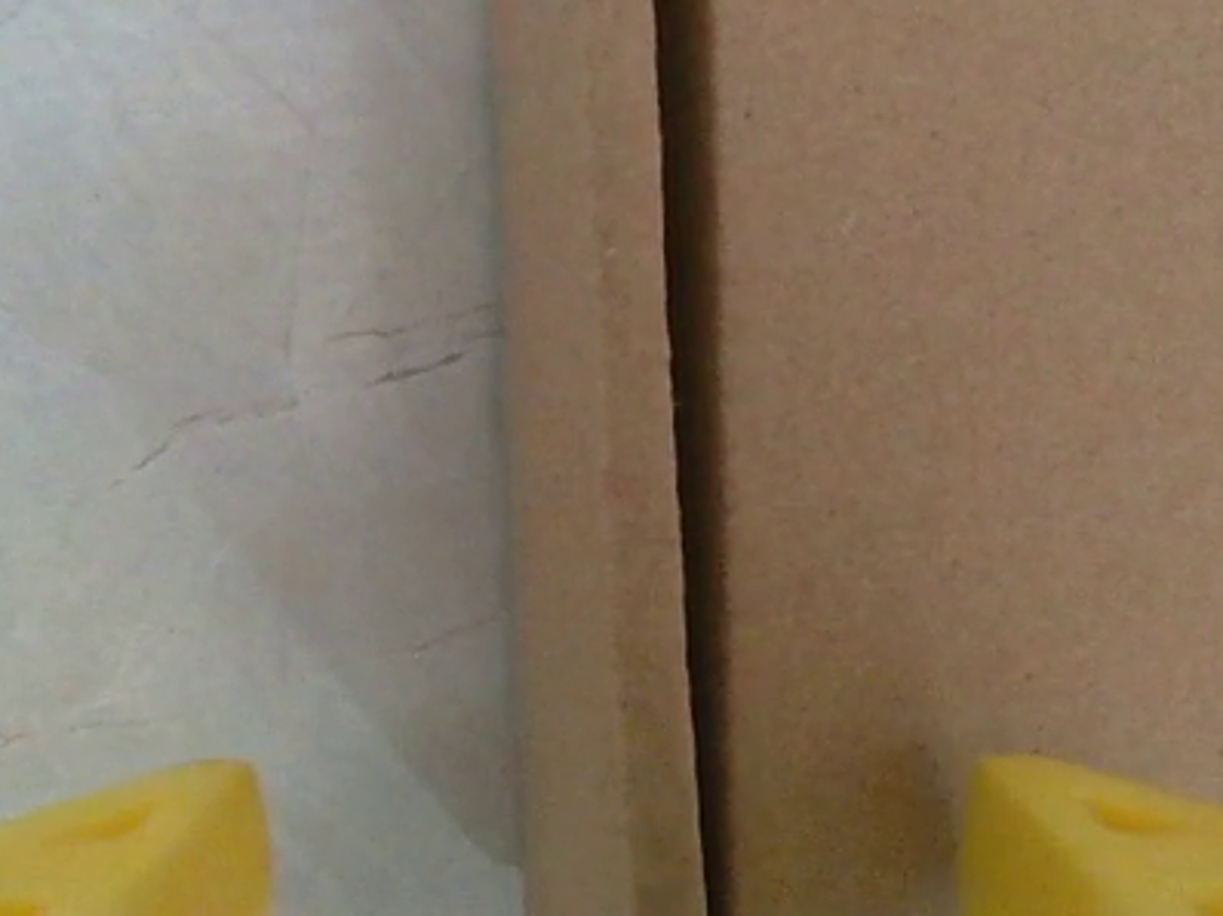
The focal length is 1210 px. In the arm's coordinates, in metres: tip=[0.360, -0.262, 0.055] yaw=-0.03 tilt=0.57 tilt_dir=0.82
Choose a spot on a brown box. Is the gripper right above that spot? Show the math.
Brown box: at (1055, 53)
Where the gripper would land: (613, 823)
Error right in the image ≈ 0.039 m
Error up in the image ≈ 0.061 m
Image right, in the arm's axes = (cos(yaw), sin(yaw)) = (cos(-0.03), sin(-0.03)) = (1.000, -0.030)
Image up, in the arm's axes = (-sin(yaw), cos(yaw)) = (0.030, 1.000)
Move = error right × image right + error up × image up = 0.039 × (1.000, -0.030) + 0.061 × (0.030, 1.000) = (0.041, 0.060) m
New position = tip + move = (0.360, -0.262) + (0.041, 0.060) = (0.401, -0.202) m
Distance to move = √(0.041² + 0.060²) = 0.073 m
Lined up (within 0.02 m)? 0.073 ≥ 0.02, so no
